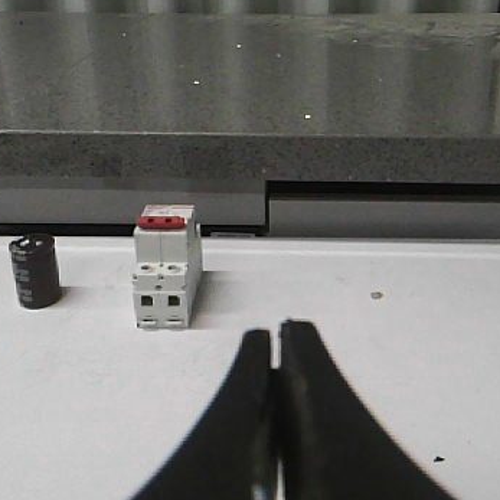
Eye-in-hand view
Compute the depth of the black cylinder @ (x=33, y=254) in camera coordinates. The camera sees the black cylinder @ (x=33, y=254) at a depth of 487 millimeters.
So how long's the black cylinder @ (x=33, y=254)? Along its longest axis, the black cylinder @ (x=33, y=254) measures 51 millimeters.
